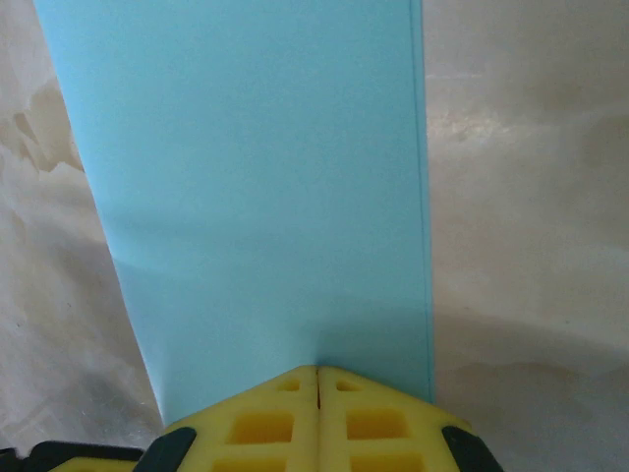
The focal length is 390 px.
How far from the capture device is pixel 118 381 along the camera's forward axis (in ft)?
0.509

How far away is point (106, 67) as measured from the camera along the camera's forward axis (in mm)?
103

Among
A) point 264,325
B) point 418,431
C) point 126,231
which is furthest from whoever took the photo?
point 126,231

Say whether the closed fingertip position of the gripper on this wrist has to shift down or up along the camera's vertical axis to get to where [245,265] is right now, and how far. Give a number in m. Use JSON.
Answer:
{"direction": "up", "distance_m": 0.029}

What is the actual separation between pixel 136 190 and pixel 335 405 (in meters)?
0.082

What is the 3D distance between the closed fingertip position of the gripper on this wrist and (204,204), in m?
0.053

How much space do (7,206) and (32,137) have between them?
0.159ft

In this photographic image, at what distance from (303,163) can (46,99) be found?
0.099m

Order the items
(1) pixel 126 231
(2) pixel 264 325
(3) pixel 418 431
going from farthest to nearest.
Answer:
(1) pixel 126 231
(2) pixel 264 325
(3) pixel 418 431

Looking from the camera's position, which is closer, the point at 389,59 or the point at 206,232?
the point at 389,59

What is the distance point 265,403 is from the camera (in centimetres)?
7.2

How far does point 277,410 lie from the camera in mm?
71

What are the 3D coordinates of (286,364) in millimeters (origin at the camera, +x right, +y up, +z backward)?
(-7, -32, -99)

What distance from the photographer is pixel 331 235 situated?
0.262 ft

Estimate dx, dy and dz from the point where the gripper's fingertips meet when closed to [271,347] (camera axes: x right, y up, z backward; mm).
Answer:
(-12, 8, -6)

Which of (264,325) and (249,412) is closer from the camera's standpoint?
(249,412)

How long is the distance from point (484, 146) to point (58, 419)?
251 mm

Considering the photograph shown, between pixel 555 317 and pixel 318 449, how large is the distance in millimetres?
43

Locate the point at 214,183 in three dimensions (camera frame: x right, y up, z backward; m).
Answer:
(-0.024, 0.014, -0.093)

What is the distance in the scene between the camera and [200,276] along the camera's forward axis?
107 mm

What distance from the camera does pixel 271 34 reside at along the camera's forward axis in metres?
0.074

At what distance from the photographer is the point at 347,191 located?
7.5cm

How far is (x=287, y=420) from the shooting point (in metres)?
0.070

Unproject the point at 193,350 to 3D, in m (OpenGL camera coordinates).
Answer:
(-0.038, -0.034, -0.120)

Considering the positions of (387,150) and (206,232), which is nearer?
(387,150)

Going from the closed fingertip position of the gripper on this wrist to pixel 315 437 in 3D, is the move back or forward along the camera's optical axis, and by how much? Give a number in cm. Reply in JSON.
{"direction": "back", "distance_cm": 3.2}

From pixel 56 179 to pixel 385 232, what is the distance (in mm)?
122
